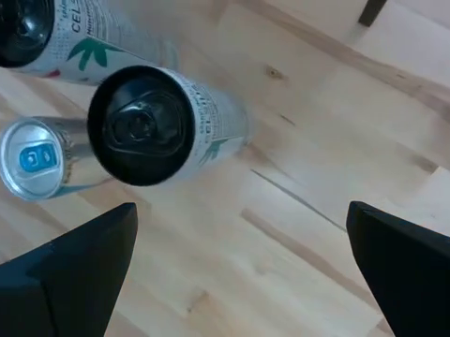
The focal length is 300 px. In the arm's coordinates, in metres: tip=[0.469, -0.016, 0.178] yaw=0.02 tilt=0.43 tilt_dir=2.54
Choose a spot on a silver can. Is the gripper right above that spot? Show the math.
Silver can: pixel (50, 168)
Where the gripper would land: (295, 166)
Gap right in the picture ≈ -0.131 m
Gap up in the picture ≈ 0.009 m
Picture right, in the arm's axes = (cos(yaw), sin(yaw)) = (cos(0.02), sin(0.02)) = (1.000, 0.020)
Picture up, in the arm's axes = (-sin(yaw), cos(yaw)) = (-0.020, 1.000)
Move = gap right × picture right + gap up × picture up = -0.131 × (1.000, 0.020) + 0.009 × (-0.020, 1.000) = (-0.131, 0.006) m
Target = tip + move = (0.469, -0.016) + (-0.131, 0.006) = (0.338, -0.010) m
Distance to move = √((-0.131)² + 0.006²) = 0.131 m
Lined up (within 0.02 m)? 0.131 ≥ 0.02, so no
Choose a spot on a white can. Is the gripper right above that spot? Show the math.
White can: pixel (67, 40)
Where the gripper would land: (295, 166)
Gap right in the picture ≈ -0.100 m
Gap up in the picture ≈ 0.077 m
Picture right, in the arm's axes = (cos(yaw), sin(yaw)) = (cos(0.02), sin(0.02)) = (1.000, 0.020)
Picture up, in the arm's axes = (-sin(yaw), cos(yaw)) = (-0.020, 1.000)
Move = gap right × picture right + gap up × picture up = -0.100 × (1.000, 0.020) + 0.077 × (-0.020, 1.000) = (-0.102, 0.075) m
Target = tip + move = (0.469, -0.016) + (-0.102, 0.075) = (0.367, 0.059) m
Distance to move = √((-0.102)² + 0.075²) = 0.127 m
Lined up (within 0.02 m)? 0.127 ≥ 0.02, so no
